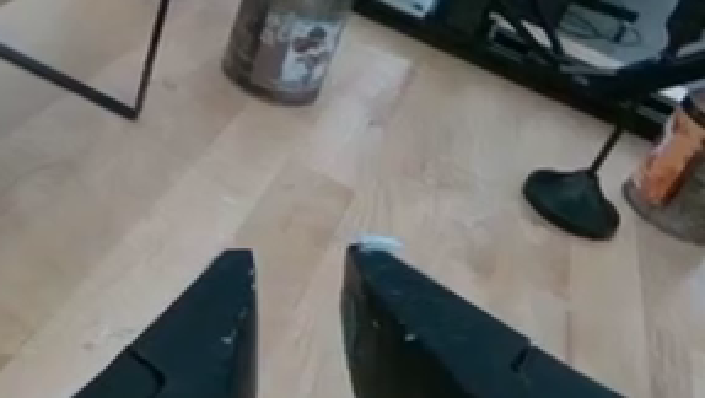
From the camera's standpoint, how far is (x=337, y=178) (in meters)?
0.519

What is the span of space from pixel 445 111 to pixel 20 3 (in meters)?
0.340

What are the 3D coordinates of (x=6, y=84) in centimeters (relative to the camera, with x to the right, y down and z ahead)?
(-21.4, -7.0, 46.1)

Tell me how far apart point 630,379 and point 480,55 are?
36.3cm

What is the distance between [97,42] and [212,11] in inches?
5.26

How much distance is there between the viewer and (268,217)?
0.459m

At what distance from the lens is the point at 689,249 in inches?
24.11

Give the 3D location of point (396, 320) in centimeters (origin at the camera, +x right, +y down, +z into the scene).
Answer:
(0.4, 1.3, 8.6)

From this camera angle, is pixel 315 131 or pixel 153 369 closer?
pixel 153 369

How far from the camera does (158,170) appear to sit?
453 millimetres

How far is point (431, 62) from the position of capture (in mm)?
720

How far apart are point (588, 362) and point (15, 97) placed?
361mm

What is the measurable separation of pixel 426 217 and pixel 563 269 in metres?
0.092

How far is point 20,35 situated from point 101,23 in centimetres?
6.9

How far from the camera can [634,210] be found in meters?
0.633

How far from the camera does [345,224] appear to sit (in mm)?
480

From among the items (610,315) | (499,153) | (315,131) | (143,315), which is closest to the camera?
(143,315)

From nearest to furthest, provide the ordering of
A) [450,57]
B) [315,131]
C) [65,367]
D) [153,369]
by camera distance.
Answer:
[153,369]
[65,367]
[315,131]
[450,57]

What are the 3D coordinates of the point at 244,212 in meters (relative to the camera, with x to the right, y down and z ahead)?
(-0.063, 0.008, 0.454)

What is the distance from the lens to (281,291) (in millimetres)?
414

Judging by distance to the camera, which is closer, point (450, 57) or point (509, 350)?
point (509, 350)

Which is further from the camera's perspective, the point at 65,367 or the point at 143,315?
the point at 143,315

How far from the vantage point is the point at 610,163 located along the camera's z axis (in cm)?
68.7
